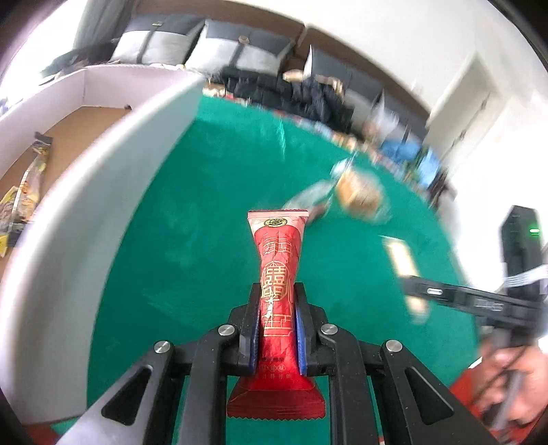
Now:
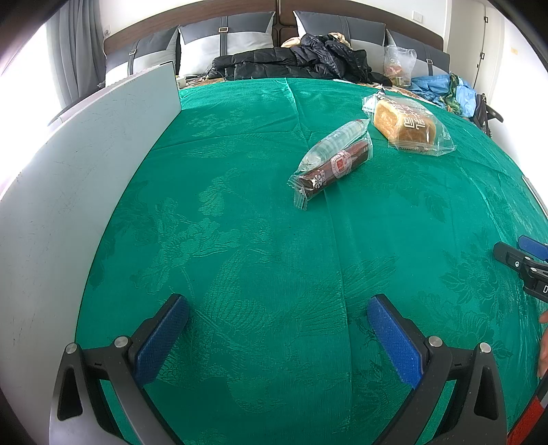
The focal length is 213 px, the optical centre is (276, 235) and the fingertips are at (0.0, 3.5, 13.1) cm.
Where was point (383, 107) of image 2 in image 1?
[346, 180]
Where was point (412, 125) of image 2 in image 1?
[362, 200]
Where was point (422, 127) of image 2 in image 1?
[367, 204]
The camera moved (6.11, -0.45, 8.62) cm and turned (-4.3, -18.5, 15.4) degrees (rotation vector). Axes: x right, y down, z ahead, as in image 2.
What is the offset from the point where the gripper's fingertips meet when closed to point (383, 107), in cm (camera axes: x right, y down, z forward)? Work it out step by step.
Match in image 1: (346, 180)
Lens distortion: too large to triangulate
Depth ~ 21.9 cm
Right of the camera ~ 14.3 cm
Down from the camera ~ -17.0 cm
Offset = (right, down, depth) - fingertips = (14.3, -17.0, 21.9) - (0.0, 3.5, 13.1) = (14.3, -20.5, 8.8) cm
Between the fingers? no
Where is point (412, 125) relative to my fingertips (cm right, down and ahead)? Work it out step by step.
Match in image 1: (362, 200)
Lens distortion: too large to triangulate
Depth ~ 18.8 cm
Right of the camera ~ 16.1 cm
Down from the camera ~ -13.0 cm
Offset = (right, down, depth) - fingertips = (16.1, -13.0, 18.8) - (0.0, 3.5, 13.1) = (16.1, -16.5, 5.7) cm
Between the fingers? no
